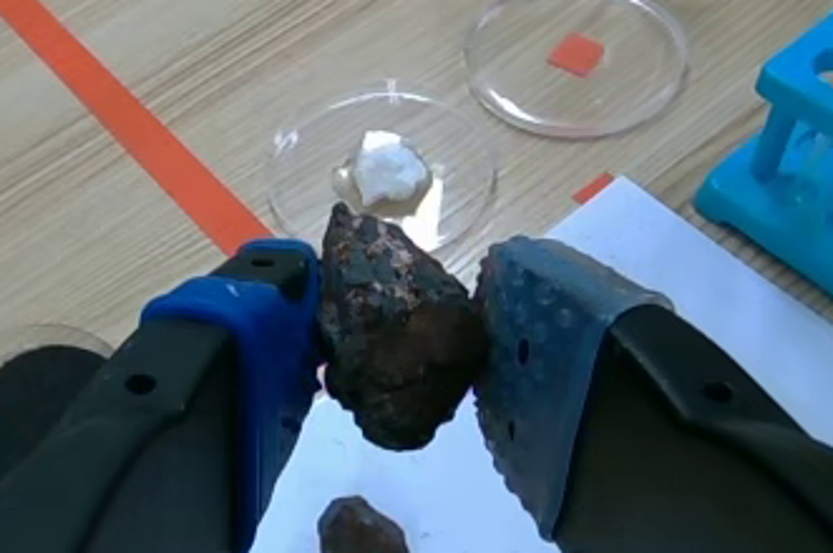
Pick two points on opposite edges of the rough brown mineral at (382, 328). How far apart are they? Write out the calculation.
Physical span ≈ 2.3 cm
Edge pixels: (320, 328), (481, 328)
Span in the image = 481 - 320 = 161 px
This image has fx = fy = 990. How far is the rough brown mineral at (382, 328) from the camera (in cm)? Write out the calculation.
Distance = focal length · physical span / span in the image = 990 · 2.3 / 161 = 14.1 cm
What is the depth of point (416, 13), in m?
0.454
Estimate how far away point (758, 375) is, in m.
0.327
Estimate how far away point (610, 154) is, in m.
0.392
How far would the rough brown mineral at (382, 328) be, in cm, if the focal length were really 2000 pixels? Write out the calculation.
Distance = focal length · physical span / span in the image = 2000 · 2.3 / 161 = 28.6 cm
